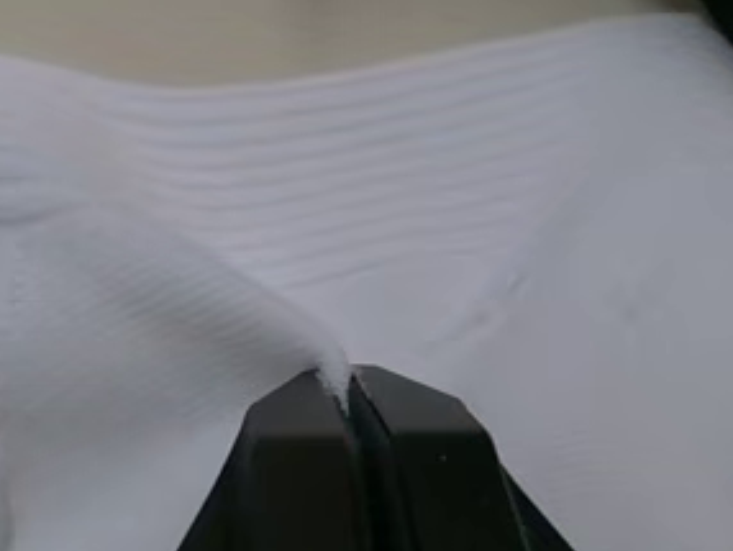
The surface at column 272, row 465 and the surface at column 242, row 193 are 5.9 centimetres apart.
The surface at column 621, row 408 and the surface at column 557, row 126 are 4.1 centimetres apart.
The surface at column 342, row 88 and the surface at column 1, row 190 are 4.7 centimetres apart.
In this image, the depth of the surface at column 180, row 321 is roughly 10.7 centimetres.
